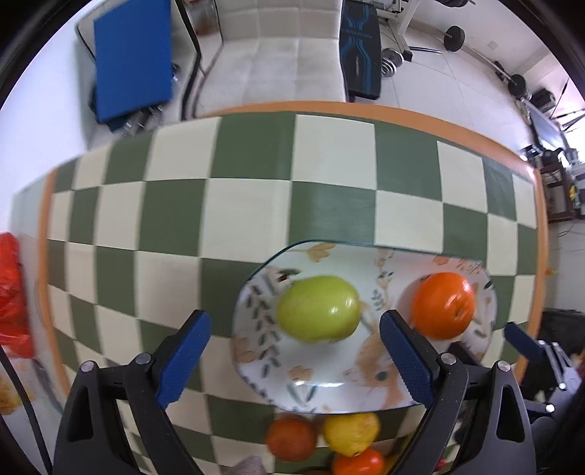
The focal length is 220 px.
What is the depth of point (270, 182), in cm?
19.8
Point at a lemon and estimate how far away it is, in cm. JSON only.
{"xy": [351, 433], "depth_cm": 14.8}
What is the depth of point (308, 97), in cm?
49.4
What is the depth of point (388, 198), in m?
0.20
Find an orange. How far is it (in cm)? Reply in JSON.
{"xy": [443, 304], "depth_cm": 14.6}
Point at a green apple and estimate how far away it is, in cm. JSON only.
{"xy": [317, 308], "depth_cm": 14.0}
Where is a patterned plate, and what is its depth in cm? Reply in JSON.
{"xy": [329, 387], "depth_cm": 18.3}
